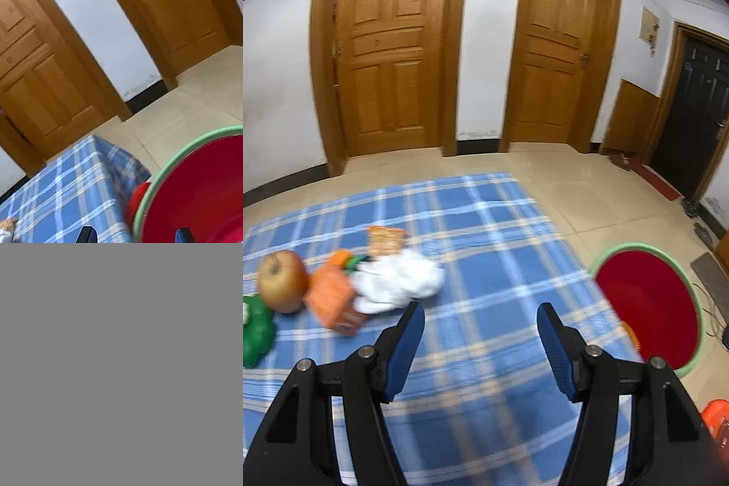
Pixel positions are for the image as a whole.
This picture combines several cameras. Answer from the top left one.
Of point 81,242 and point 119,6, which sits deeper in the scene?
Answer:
In this photo, of point 81,242 and point 119,6, the more distant one is point 119,6.
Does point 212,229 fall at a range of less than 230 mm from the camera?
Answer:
no
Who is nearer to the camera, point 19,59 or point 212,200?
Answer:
The nearer to the camera, of point 19,59 and point 212,200, is point 212,200.
